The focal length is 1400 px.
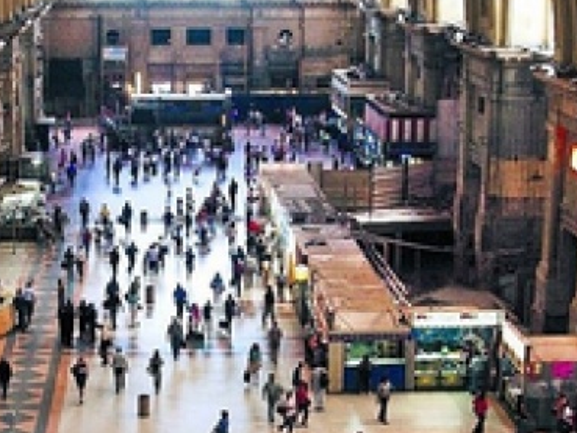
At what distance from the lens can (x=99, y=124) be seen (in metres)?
65.9

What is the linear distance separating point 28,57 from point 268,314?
2793 cm

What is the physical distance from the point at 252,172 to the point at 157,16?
18041 mm

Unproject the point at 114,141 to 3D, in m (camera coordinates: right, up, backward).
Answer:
(-7.42, 3.21, -59.83)

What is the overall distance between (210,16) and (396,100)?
19325 mm

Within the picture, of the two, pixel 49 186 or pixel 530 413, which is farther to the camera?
pixel 49 186

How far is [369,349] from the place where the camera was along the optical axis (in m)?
28.8

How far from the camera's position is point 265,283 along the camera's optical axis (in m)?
37.9

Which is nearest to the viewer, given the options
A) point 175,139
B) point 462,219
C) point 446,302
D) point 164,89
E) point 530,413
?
point 530,413

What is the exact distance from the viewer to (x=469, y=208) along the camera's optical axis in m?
40.7

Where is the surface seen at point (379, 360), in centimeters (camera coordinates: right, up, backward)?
(189, -299, -2895)

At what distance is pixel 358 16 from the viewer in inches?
2713

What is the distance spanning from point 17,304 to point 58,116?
120ft

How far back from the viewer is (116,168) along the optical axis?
5179 cm

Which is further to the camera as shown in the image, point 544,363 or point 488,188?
point 488,188

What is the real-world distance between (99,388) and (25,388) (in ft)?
4.92

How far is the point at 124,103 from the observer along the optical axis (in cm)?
6640

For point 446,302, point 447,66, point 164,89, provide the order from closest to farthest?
point 446,302 → point 447,66 → point 164,89

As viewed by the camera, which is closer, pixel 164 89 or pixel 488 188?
pixel 488 188

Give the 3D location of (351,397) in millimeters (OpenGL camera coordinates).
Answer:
(1289, -3739, -28666)

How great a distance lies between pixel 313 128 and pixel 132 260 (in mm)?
27548

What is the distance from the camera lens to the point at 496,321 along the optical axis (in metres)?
29.1

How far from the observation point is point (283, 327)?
3369 centimetres
